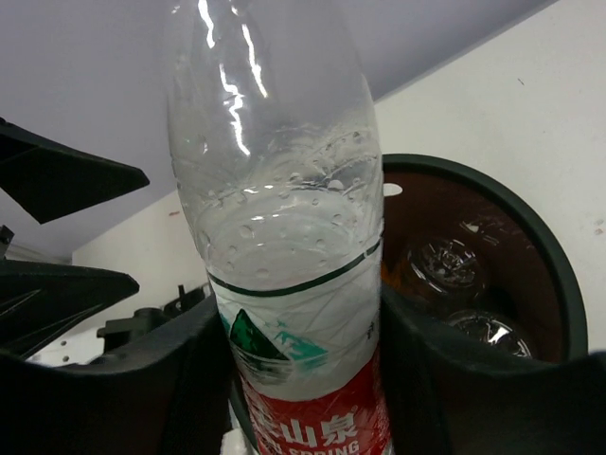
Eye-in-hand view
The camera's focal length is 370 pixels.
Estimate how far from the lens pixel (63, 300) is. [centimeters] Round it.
16 centimeters from the camera.

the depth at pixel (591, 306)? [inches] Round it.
Its depth is about 15 inches.

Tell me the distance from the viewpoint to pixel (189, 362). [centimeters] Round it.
Maybe 9 centimeters.

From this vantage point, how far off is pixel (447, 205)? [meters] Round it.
Depth: 0.24 meters.

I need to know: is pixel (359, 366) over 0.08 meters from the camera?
Yes

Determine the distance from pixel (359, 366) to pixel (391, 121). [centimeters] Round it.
~49 centimeters

